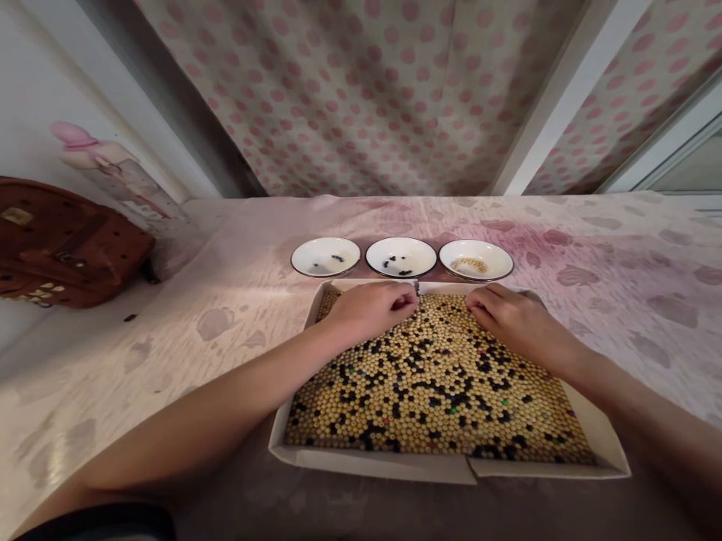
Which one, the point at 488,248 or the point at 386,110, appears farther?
the point at 386,110

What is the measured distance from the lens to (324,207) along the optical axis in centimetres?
55.6

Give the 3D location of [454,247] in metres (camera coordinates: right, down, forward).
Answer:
(0.155, -0.050, 0.375)

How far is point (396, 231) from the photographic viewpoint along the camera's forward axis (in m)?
0.476

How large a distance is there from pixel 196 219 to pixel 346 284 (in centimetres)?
43.8

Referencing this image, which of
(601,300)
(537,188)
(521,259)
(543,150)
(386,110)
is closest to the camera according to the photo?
(601,300)

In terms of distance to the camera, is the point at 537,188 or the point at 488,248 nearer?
the point at 488,248

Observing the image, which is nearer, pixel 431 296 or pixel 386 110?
pixel 431 296

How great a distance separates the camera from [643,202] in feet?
1.641

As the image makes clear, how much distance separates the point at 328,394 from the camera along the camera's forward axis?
0.265 m

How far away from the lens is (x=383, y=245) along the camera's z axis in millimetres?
425

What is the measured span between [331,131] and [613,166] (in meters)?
0.734

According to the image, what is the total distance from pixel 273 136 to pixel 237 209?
0.254 m

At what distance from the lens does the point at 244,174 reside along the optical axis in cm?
66.6

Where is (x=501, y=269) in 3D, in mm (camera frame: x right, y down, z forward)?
(223, -2, 359)

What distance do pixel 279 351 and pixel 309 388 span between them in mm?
79

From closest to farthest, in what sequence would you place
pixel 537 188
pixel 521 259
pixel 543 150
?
pixel 521 259 → pixel 543 150 → pixel 537 188

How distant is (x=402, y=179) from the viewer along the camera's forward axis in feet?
2.113

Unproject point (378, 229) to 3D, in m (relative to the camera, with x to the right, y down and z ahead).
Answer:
(0.037, -0.114, 0.483)

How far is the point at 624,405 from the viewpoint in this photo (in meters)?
0.186

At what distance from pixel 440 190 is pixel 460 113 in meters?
0.260

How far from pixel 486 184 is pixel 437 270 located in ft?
1.662

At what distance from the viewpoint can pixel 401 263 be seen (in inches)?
15.73
